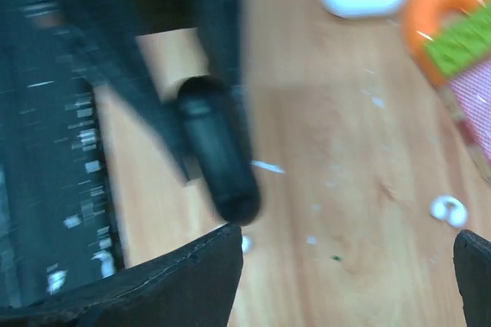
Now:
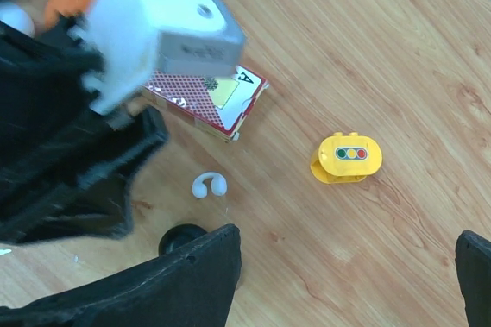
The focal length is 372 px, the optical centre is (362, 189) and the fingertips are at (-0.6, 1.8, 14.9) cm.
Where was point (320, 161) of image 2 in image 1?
out of view
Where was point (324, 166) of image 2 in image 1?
out of view
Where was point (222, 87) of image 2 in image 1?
out of view
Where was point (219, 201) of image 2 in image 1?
[445, 228]
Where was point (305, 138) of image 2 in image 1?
out of view
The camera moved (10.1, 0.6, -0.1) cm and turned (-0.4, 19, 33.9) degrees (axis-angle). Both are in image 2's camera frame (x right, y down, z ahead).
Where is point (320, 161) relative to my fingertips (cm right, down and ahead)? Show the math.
In image 1: out of view, so can't triangulate
Depth by eye ~ 33.1 cm
Right of the camera = (x - centre x) * depth / focal length = (320 - 362) * 33.1 / 372 = -3.7 cm
Down from the camera = (y - centre y) * depth / focal length = (161 - 189) * 33.1 / 372 = -2.5 cm
Offset = (right, down, depth) - fingertips = (-3.7, -2.5, 33.1) - (-0.6, 1.8, 14.9) = (-3.1, -4.3, 18.2) cm
Between the fingers? no
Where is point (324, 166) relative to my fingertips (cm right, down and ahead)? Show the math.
In image 1: out of view, so can't triangulate
Depth by eye ~ 33.1 cm
Right of the camera = (x - centre x) * depth / focal length = (324 - 362) * 33.1 / 372 = -3.4 cm
Down from the camera = (y - centre y) * depth / focal length = (166 - 189) * 33.1 / 372 = -2.0 cm
Offset = (right, down, depth) - fingertips = (-3.4, -2.0, 33.1) - (-0.6, 1.8, 14.9) = (-2.8, -3.8, 18.2) cm
Between the fingers? no
